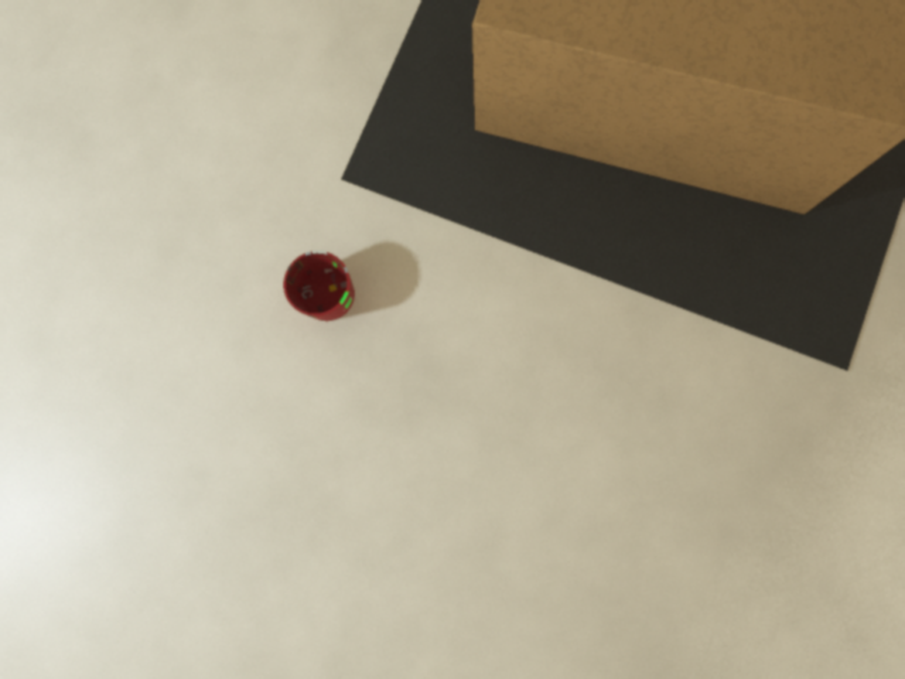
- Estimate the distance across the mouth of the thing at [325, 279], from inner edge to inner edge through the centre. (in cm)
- 3 centimetres
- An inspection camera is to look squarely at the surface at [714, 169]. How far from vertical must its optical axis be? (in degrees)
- 90°
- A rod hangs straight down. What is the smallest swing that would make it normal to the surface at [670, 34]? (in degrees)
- 0°
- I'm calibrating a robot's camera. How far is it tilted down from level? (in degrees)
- 80°
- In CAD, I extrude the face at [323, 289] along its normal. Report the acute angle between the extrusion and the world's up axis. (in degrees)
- 0°
